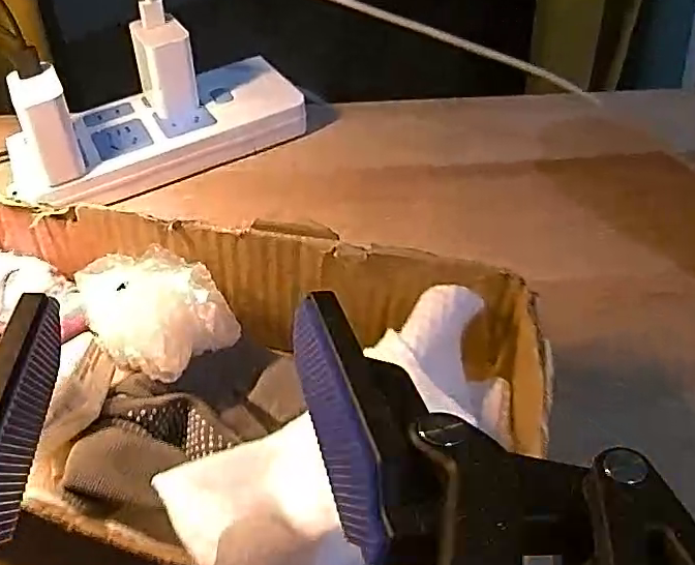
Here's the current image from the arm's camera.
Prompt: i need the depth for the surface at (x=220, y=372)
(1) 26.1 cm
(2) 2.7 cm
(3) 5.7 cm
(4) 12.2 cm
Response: (1)

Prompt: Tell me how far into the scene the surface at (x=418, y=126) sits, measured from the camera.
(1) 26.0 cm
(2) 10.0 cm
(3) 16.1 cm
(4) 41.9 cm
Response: (4)

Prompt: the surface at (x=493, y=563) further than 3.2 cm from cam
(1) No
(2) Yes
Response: (2)

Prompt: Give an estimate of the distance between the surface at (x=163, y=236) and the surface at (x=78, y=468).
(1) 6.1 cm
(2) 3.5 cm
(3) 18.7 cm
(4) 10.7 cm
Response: (4)

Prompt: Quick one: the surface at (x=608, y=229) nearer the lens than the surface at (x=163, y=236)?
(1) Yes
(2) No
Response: (2)

